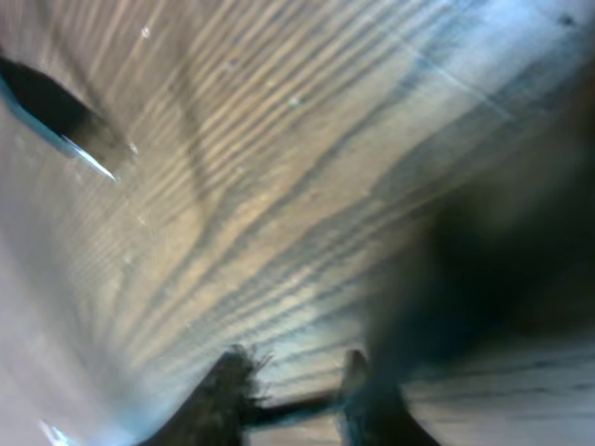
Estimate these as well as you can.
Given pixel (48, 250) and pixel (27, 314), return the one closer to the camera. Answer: Pixel (48, 250).
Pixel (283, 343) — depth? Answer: 5.6 inches.
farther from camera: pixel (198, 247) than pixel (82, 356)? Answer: No.
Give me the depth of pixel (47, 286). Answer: 11.5 inches.
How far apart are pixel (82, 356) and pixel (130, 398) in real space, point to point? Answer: 2.4 inches.
